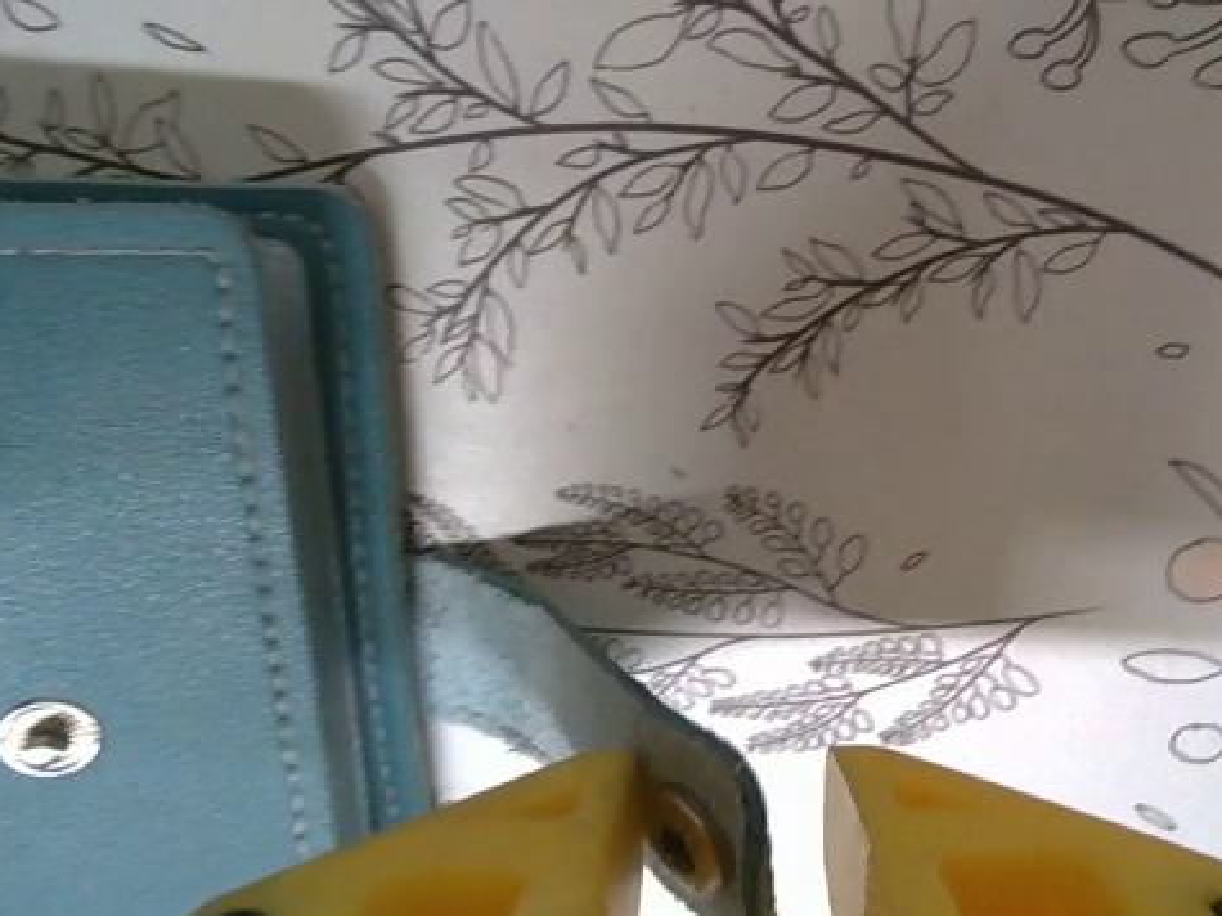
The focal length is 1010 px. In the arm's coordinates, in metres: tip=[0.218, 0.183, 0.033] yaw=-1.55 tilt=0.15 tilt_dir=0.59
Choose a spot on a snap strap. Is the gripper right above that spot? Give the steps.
Snap strap: pixel (549, 680)
Spot straight below the gripper: (735, 793)
Offset right in the picture ≈ -0.021 m
Offset up in the picture ≈ 0.000 m
Picture right, in the arm's axes = (cos(yaw), sin(yaw)) = (cos(-1.55), sin(-1.55)) = (0.021, -1.000)
Picture up, in the arm's axes = (-sin(yaw), cos(yaw)) = (1.000, 0.021)
Move = offset right × picture right + offset up × picture up = -0.021 × (0.021, -1.000) + 0.000 × (1.000, 0.021) = (0.000, 0.021) m
New position = tip + move = (0.218, 0.183) + (0.000, 0.021) = (0.218, 0.204) m
Distance to move = √(0.000² + 0.021²) = 0.021 m
Lined up (within 0.02 m)? 0.021 ≥ 0.02, so no
